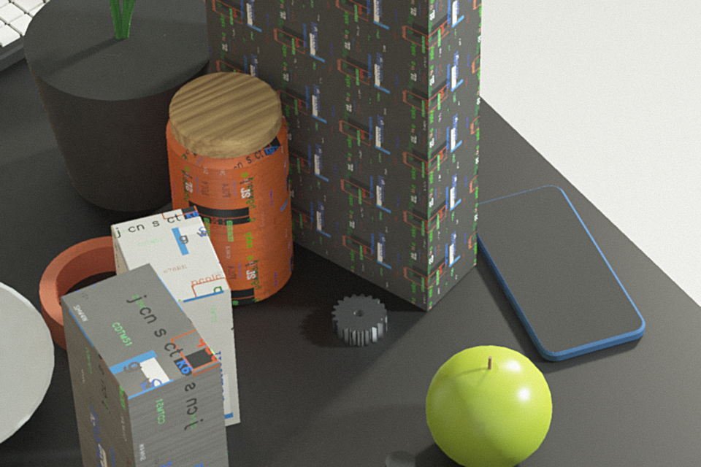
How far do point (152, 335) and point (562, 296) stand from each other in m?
0.359

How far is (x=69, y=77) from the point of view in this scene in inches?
68.10

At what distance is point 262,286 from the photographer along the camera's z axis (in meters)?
1.727

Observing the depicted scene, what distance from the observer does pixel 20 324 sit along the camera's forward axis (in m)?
1.698

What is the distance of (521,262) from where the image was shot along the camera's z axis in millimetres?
1754

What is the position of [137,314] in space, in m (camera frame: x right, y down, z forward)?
(-0.126, 0.048, 1.496)

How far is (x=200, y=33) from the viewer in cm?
176.2

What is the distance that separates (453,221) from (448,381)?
0.496ft

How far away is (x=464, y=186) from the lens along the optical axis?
1.695 metres

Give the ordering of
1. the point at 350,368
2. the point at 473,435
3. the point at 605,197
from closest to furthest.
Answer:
the point at 473,435, the point at 350,368, the point at 605,197

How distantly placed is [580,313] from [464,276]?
90mm

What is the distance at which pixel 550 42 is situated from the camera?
3.165m

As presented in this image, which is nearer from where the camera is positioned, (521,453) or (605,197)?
(521,453)

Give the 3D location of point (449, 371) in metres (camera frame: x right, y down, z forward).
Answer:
(0.063, 0.087, 1.600)

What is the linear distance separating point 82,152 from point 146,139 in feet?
0.170

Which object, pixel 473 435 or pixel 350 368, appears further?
pixel 350 368

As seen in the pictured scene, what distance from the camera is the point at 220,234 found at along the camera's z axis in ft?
5.534

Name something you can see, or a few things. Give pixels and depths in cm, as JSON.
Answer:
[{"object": "jar", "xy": [235, 177], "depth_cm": 165.1}, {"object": "gear", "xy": [359, 320], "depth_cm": 170.8}]
